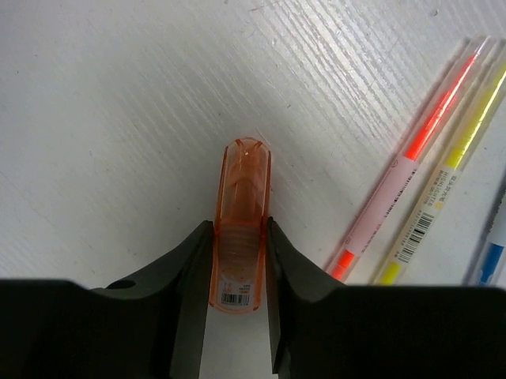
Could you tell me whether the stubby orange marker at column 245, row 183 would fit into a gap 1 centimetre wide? no
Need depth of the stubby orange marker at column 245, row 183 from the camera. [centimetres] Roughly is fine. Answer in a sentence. From the viewpoint of this photo, the stubby orange marker at column 245, row 183 is 13 centimetres away.
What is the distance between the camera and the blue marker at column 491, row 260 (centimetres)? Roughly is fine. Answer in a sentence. The blue marker at column 491, row 260 is at a depth of 14 centimetres.
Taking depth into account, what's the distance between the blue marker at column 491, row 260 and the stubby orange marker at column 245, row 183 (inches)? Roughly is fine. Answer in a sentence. Taking depth into account, the blue marker at column 491, row 260 and the stubby orange marker at column 245, row 183 are 5 inches apart.
